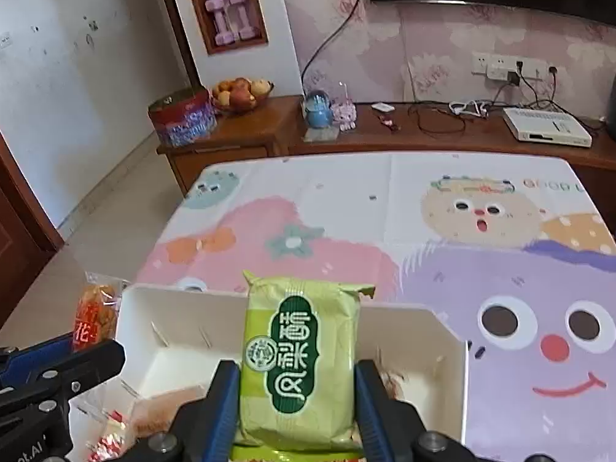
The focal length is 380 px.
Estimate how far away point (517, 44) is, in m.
1.12
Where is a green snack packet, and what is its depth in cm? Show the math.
Location: (299, 336)
Endpoints: (241, 366), (353, 375)
Apparent size = sqrt((353 - 241)^2 + (375 - 366)^2) = 112 px
True size ≈ 3.5 cm
Distance = focal length * true size / apparent size = 380 * 3.5 / 112 = 11.9 cm
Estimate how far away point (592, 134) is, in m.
1.10
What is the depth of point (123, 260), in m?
1.71
